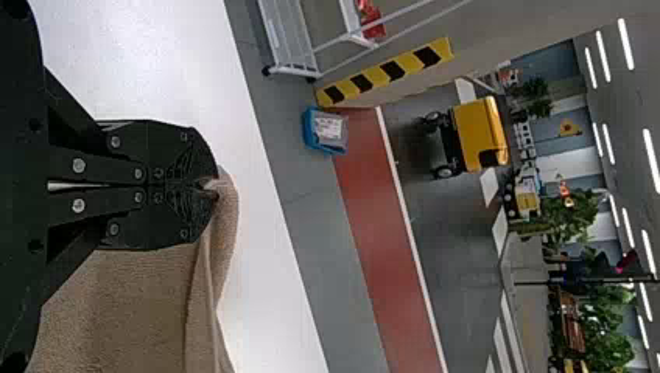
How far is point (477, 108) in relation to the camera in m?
3.470

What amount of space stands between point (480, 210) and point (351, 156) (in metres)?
3.989

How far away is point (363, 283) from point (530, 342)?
6328 mm

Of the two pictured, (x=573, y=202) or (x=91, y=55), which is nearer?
(x=91, y=55)

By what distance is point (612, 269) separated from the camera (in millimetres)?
5047

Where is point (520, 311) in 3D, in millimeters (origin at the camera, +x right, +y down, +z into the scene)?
(3615, 2407, 6342)

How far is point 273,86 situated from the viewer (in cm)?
172.5

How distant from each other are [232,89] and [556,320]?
12.952 metres

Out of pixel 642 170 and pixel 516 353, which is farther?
pixel 642 170

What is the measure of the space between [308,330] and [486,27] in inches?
62.42

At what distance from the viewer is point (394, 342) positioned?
2.277m

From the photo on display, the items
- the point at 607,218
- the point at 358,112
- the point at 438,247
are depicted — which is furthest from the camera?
the point at 607,218

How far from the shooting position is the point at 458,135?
3.584 m

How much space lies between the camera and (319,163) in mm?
1944

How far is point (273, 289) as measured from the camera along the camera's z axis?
1.273ft

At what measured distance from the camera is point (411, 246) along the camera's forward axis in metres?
2.848

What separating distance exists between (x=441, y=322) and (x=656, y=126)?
5777 mm

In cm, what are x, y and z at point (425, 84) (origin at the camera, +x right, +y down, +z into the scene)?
(63.4, -66.7, 223.0)

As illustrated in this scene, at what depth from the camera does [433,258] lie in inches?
127.83

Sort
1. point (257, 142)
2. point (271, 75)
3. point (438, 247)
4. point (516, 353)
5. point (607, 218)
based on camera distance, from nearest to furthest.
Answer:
point (257, 142) → point (271, 75) → point (438, 247) → point (516, 353) → point (607, 218)

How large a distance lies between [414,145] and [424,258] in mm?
1152

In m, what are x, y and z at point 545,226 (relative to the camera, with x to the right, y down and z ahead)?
(4.767, 0.911, 7.401)
